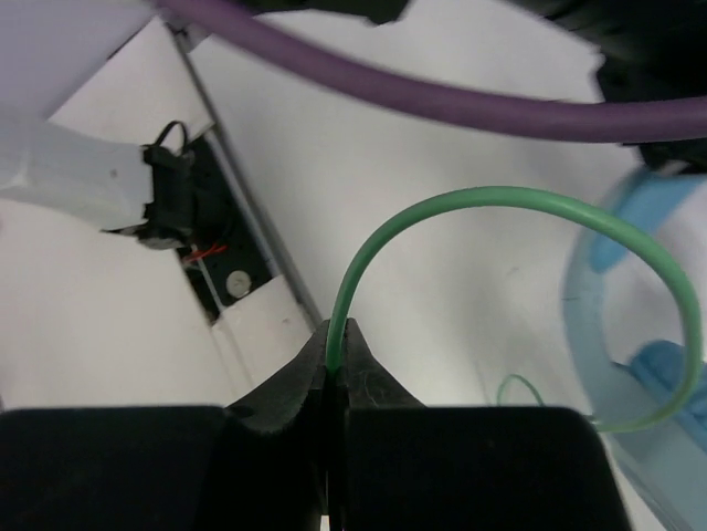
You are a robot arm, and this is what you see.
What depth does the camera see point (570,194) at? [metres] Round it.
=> 0.38 metres
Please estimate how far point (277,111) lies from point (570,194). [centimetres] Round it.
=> 32 centimetres
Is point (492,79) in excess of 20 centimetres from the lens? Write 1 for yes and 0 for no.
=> 1
